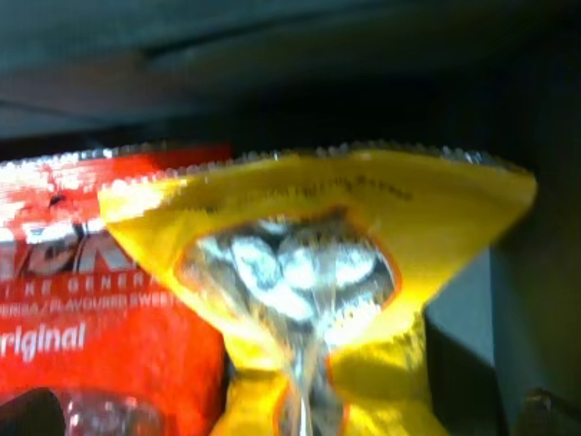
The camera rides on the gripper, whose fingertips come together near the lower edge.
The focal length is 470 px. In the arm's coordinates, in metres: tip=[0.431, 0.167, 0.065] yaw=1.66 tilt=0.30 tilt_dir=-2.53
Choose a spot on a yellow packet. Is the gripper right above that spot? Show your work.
Yellow packet: at (307, 245)
Going straight down, the gripper lands at: (301, 370)
Offset right in the image ≈ 0.001 m
Offset up in the image ≈ 0.033 m
Image right, in the arm's axes = (cos(yaw), sin(yaw)) = (cos(1.66), sin(1.66)) = (-0.089, 0.996)
Image up, in the arm's axes = (-sin(yaw), cos(yaw)) = (-0.996, -0.089)
Move = offset right × image right + offset up × image up = 0.001 × (-0.089, 0.996) + 0.033 × (-0.996, -0.089) = (-0.033, -0.002) m
Target = tip + move = (0.431, 0.167) + (-0.033, -0.002) = (0.398, 0.165) m
Length of the move = √((-0.033)² + (-0.002)²) = 0.033 m
Lined up (within 0.02 m)? 0.033 ≥ 0.02, so no
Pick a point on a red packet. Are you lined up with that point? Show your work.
Red packet: at (52, 316)
Going straight down, the gripper lands at: (301, 370)
Offset right in the image ≈ -0.076 m
Offset up in the image ≈ 0.009 m
Image right, in the arm's axes = (cos(yaw), sin(yaw)) = (cos(1.66), sin(1.66)) = (-0.089, 0.996)
Image up, in the arm's axes = (-sin(yaw), cos(yaw)) = (-0.996, -0.089)
Move = offset right × image right + offset up × image up = -0.076 × (-0.089, 0.996) + 0.009 × (-0.996, -0.089) = (-0.002, -0.076) m
Target = tip + move = (0.431, 0.167) + (-0.002, -0.076) = (0.429, 0.091) m
Length of the move = √((-0.002)² + (-0.076)²) = 0.076 m
Lined up (within 0.02 m)? 0.076 ≥ 0.02, so no
